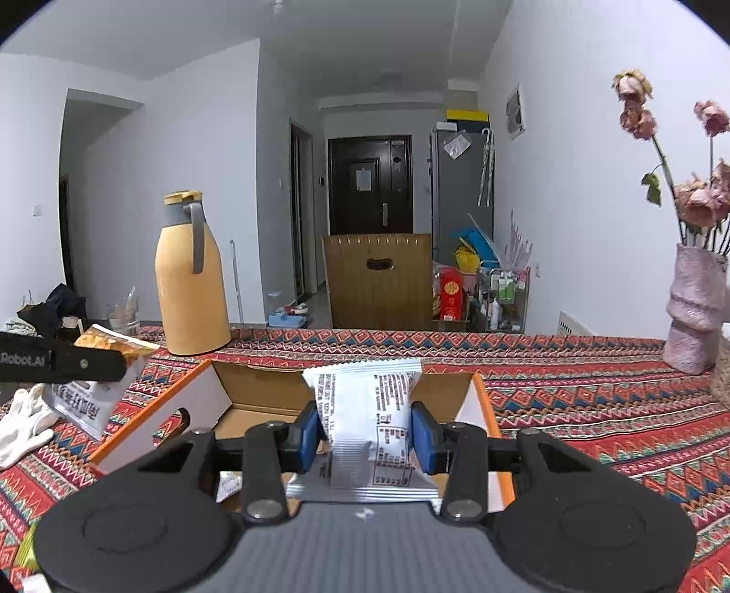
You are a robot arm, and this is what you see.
depth from camera for the spot at pixel (211,456)
Reply in plain English.
I'd estimate 3.1 inches.

How far is the spot at pixel (533,406) from where the picture was taken? Reply in plain English.
Depth: 15.8 inches.

whether the spot at pixel (152,109) is farther from the viewer than the spot at pixel (315,181)
No.

Quick one: the spot at pixel (461,252) or the spot at pixel (153,407), which is farther out from the camera? Reply in plain English.
The spot at pixel (461,252) is the more distant one.

Report the depth value at the spot at pixel (605,252). Reply in plain English.
The depth is 38.8 inches.

Determine the distance from the spot at pixel (315,181) to the spot at pixel (153,407). Reply in plain English.
About 168.2 inches.

